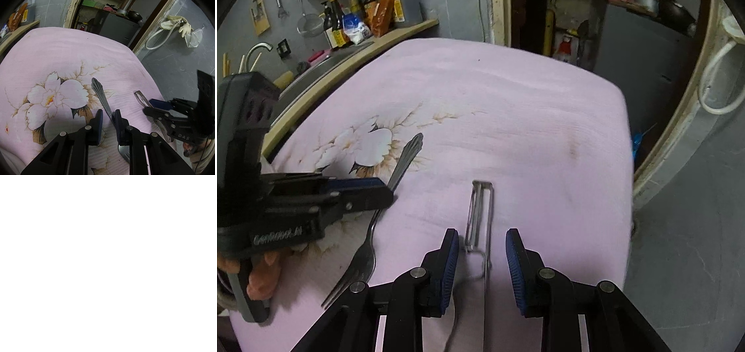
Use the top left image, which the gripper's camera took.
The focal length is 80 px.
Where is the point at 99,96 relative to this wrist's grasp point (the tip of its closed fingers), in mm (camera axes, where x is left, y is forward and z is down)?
(13, 5, -26)

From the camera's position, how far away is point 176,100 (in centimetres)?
14.5

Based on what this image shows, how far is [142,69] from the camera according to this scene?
0.251 m

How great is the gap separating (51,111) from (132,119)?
12.8cm

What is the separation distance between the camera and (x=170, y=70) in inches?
21.83

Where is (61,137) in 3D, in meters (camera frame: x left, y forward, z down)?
(0.042, 0.058, 0.042)

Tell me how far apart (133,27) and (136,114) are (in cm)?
116.0

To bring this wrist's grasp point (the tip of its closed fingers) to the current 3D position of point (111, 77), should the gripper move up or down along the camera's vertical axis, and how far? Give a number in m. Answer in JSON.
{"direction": "up", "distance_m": 0.062}

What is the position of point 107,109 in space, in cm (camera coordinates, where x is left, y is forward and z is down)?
(0.1, 12.9, 2.8)

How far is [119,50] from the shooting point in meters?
0.264

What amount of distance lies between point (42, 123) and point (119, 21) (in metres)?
1.103

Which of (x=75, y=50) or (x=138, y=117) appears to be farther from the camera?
(x=75, y=50)

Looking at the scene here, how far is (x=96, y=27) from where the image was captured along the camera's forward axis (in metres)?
0.888

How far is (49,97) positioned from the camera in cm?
9.4

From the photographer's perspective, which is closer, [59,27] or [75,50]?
[75,50]

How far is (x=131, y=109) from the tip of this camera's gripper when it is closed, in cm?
4.6

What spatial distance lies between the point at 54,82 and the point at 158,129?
218 mm

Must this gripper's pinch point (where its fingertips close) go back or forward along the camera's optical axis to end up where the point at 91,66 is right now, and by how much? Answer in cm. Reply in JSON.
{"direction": "forward", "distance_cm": 3.2}

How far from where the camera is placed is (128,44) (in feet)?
3.482

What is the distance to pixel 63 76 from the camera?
4.79 inches

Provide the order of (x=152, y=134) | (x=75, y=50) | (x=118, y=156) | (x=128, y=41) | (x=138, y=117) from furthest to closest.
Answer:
(x=128, y=41) → (x=75, y=50) → (x=138, y=117) → (x=118, y=156) → (x=152, y=134)

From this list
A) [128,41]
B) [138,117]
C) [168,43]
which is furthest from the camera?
[128,41]

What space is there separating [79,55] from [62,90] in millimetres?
96

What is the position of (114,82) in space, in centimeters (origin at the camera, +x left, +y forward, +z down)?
(-1.3, 16.5, -1.6)

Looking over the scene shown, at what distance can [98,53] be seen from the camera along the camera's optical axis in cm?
19.8

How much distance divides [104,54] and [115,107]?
14.2 cm

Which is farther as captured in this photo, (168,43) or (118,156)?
(168,43)
